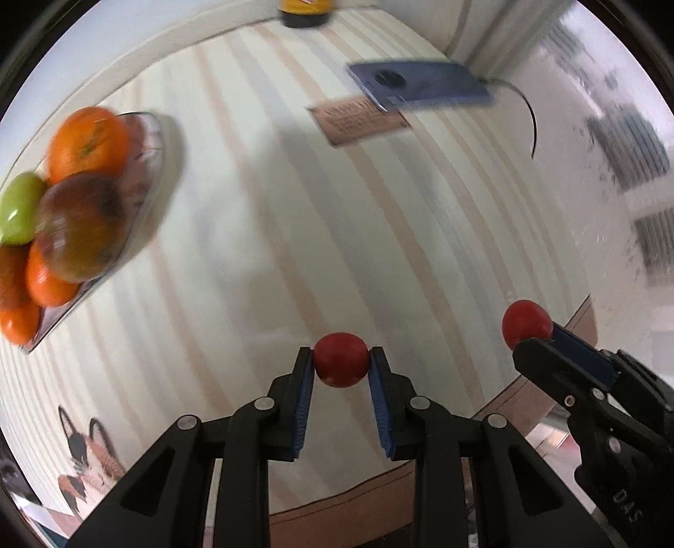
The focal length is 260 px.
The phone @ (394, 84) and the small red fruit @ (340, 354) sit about twenty-three centimetres from each other.
